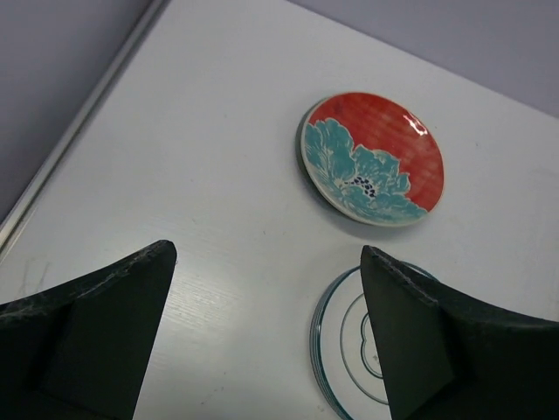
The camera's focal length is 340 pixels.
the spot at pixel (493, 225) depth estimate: 21.1 in
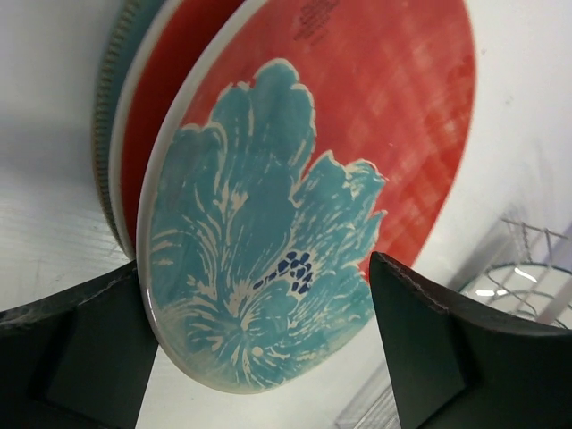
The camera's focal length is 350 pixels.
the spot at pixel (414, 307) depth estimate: 3.8 in
